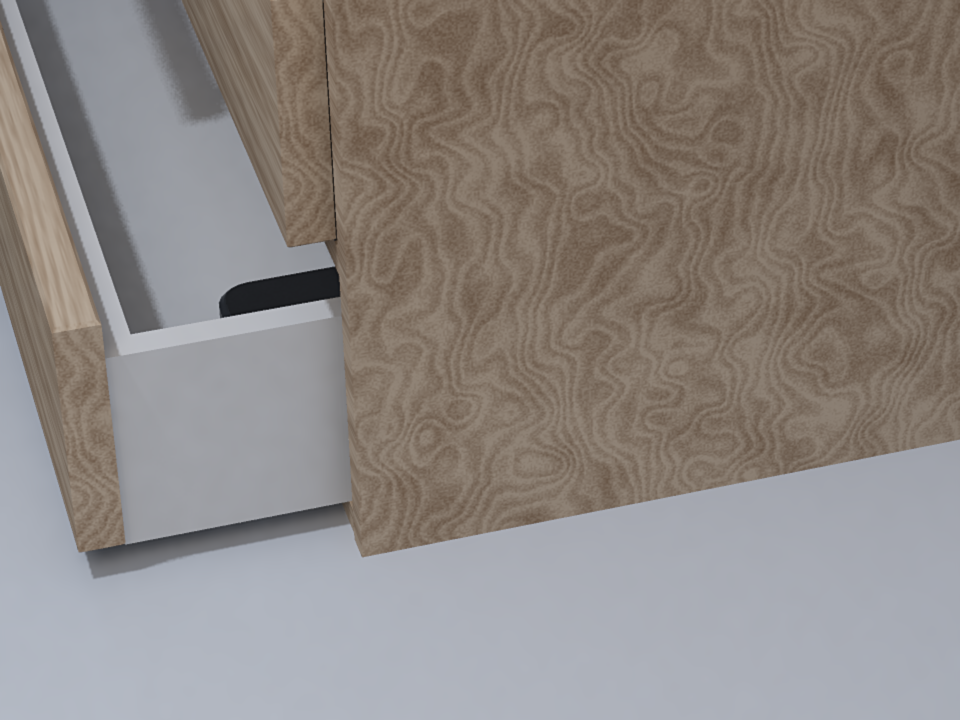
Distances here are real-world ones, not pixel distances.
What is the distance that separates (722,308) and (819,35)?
7.8cm

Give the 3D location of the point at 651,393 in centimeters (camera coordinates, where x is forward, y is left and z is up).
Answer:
(81.6, -4.3, -0.8)

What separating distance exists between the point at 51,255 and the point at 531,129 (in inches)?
4.95

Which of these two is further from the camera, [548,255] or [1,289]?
[1,289]

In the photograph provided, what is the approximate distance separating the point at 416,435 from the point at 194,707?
8.8cm

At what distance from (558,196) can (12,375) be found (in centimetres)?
19.1

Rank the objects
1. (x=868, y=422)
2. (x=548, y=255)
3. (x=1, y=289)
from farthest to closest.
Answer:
(x=1, y=289)
(x=868, y=422)
(x=548, y=255)

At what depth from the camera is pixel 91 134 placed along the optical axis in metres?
0.97

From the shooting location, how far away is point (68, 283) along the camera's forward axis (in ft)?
2.57

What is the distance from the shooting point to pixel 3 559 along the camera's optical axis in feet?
2.70

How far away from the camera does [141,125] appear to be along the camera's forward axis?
0.97 metres

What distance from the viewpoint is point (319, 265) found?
908mm

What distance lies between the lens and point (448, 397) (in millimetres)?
798

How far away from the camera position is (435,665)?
78.6cm

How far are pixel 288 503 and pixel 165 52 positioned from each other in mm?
232

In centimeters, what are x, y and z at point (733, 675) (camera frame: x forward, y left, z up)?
(78.0, -6.1, -7.6)

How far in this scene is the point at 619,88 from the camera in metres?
0.76

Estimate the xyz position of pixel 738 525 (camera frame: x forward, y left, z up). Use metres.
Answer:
(0.827, -0.066, -0.042)

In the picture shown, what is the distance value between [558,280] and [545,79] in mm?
58

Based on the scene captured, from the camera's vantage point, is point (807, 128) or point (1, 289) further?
point (1, 289)

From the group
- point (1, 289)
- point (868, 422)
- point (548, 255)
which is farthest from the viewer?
point (1, 289)

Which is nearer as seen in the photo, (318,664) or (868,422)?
(318,664)

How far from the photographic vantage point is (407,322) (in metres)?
0.78
